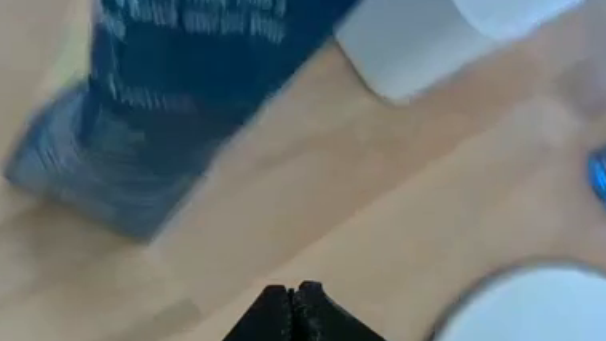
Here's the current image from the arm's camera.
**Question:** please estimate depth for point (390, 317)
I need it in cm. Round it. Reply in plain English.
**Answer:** From the lens, point (390, 317) is about 28cm away.

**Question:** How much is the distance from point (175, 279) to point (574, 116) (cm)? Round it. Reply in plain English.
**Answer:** The estimated distance from point (574, 116) to point (175, 279) is 39cm.

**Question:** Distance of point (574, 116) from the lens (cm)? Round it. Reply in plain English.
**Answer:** Along the camera's viewing axis, point (574, 116) is 48cm out.

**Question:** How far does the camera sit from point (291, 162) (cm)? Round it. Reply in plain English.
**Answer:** The z-distance from the camera to point (291, 162) is 29cm.

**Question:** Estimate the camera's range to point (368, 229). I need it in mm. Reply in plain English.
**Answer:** Point (368, 229) has a depth from the camera of 303mm.

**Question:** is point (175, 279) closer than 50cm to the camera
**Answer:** yes

